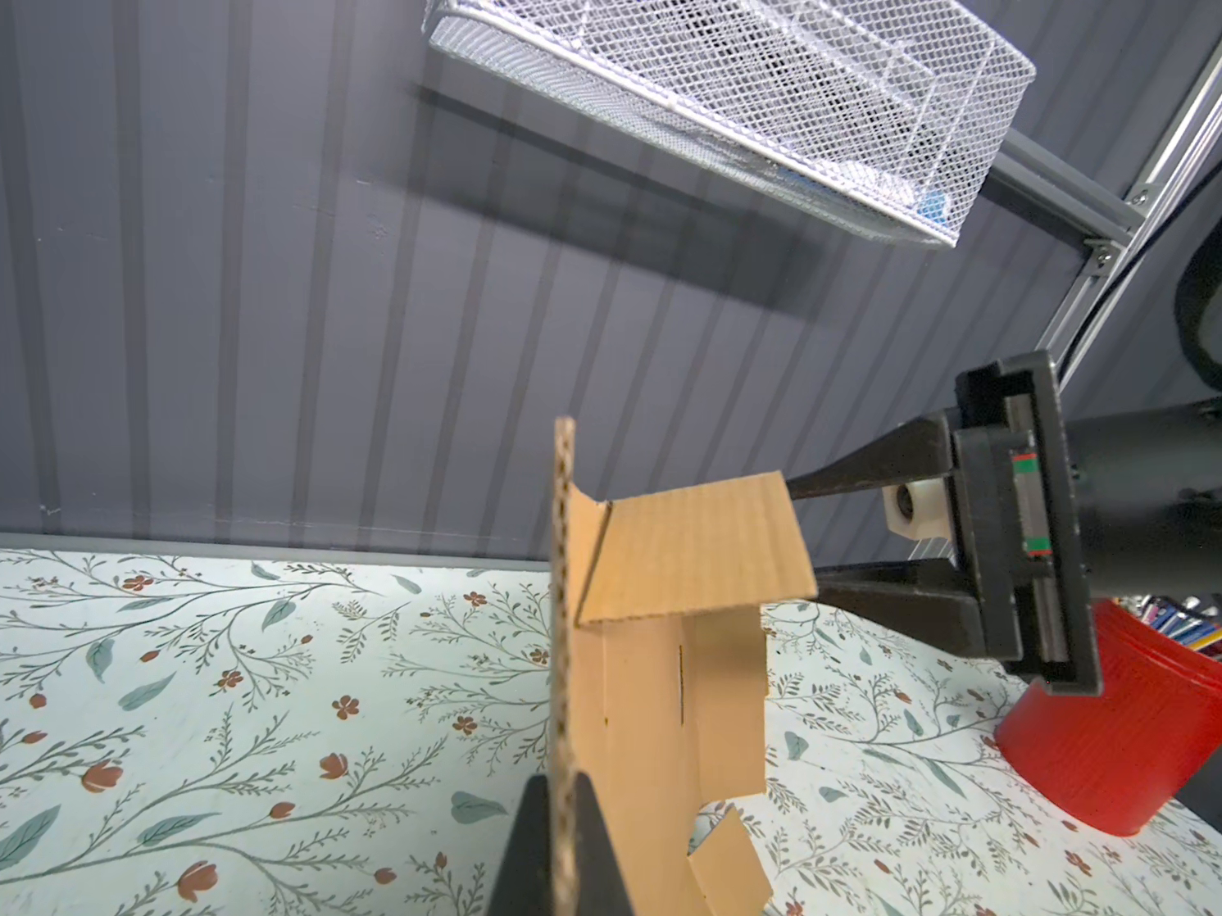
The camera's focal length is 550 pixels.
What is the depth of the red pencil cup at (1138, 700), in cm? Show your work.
Real size ≈ 15.1 cm
Edges: (1056, 804), (1183, 645)
Apparent size = √((1183 - 1056)² + (804 - 645)²) = 203 px
Depth = focal length × real size / apparent size = 550 × 15.1 / 203 = 40.9 cm
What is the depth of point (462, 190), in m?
0.41
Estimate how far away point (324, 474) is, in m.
0.47
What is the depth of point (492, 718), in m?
0.37
